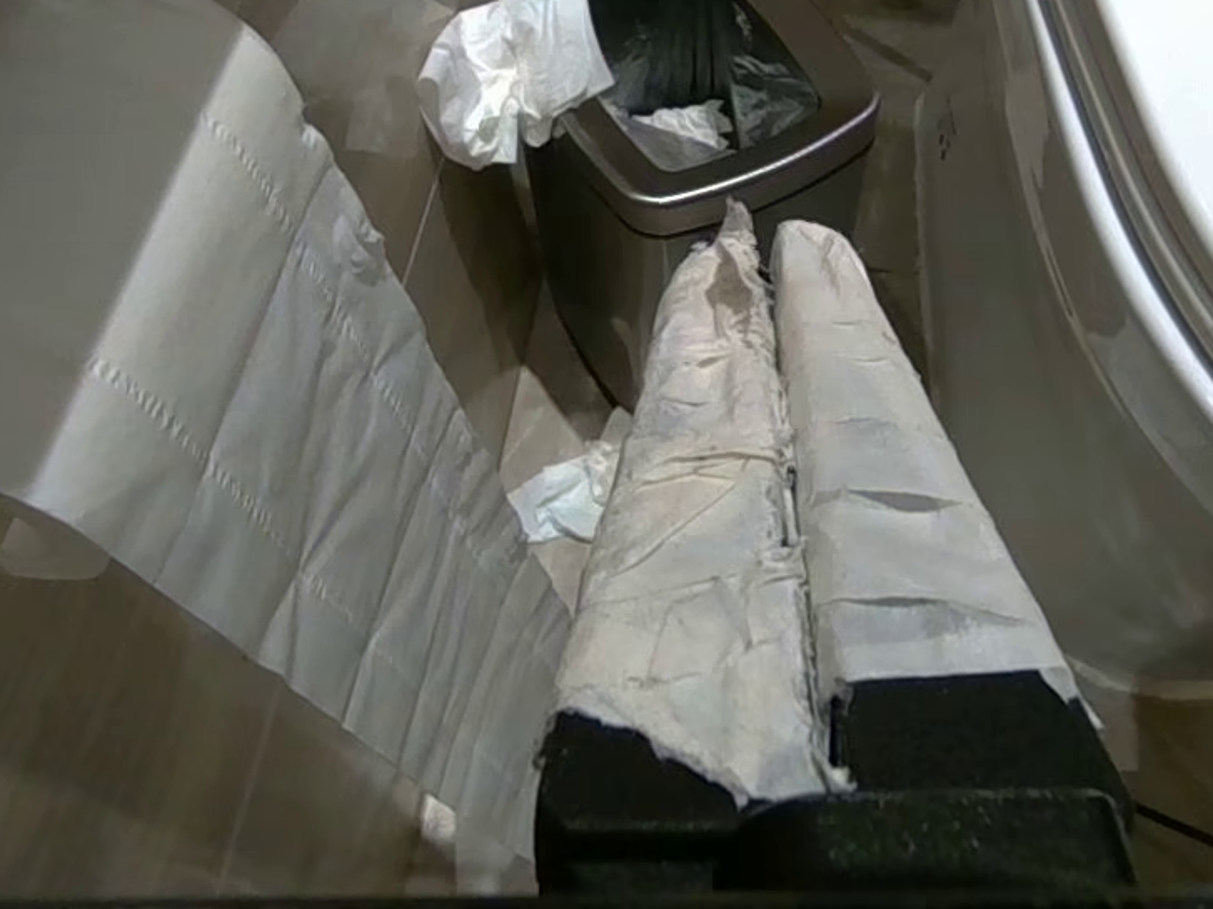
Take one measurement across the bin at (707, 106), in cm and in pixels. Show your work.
Physical span ≈ 21.0 cm
Edges: (534, 212), (836, 28)
Span in the image = √((836 - 534)² + (212 - 28)²) = 354 px
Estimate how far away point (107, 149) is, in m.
0.175
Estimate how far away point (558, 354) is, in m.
0.813
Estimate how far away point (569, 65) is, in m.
0.592
